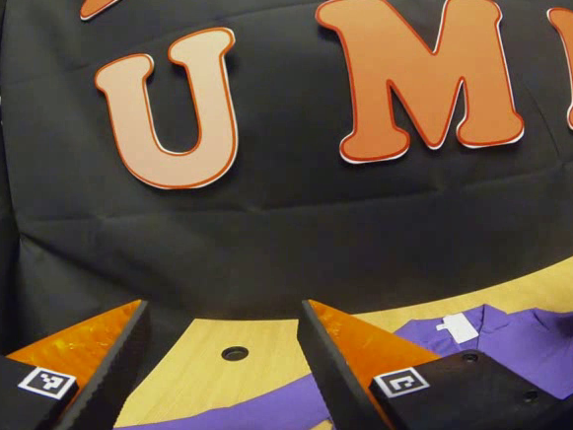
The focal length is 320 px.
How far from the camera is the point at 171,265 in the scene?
2.280 ft

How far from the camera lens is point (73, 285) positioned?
0.708 metres

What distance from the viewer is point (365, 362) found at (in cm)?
10.5

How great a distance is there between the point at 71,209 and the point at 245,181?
1.482ft

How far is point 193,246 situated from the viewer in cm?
67.6

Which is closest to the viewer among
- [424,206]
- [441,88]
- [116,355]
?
[116,355]

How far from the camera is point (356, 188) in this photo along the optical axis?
0.569 m

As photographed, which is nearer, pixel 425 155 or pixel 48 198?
pixel 425 155

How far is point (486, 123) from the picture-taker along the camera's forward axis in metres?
0.481

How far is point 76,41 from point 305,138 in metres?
0.636

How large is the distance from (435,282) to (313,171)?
42.1 cm

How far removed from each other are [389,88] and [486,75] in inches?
8.29

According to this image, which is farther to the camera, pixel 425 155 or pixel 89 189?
pixel 89 189

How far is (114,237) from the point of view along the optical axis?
668 mm

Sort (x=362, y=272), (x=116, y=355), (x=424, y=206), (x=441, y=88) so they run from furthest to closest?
1. (x=362, y=272)
2. (x=424, y=206)
3. (x=441, y=88)
4. (x=116, y=355)

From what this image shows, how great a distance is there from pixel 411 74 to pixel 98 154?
0.686 m

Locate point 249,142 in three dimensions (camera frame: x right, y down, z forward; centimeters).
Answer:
(-6.8, -15.2, 56.9)

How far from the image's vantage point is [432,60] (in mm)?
456

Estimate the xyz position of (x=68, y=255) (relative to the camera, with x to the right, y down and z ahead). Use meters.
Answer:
(-0.564, 0.150, 0.691)

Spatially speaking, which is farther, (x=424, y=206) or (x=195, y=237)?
(x=195, y=237)

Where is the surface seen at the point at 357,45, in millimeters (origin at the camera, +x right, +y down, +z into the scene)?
(139, -321, 467)

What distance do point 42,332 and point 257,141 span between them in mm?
838

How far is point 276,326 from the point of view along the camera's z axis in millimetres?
706
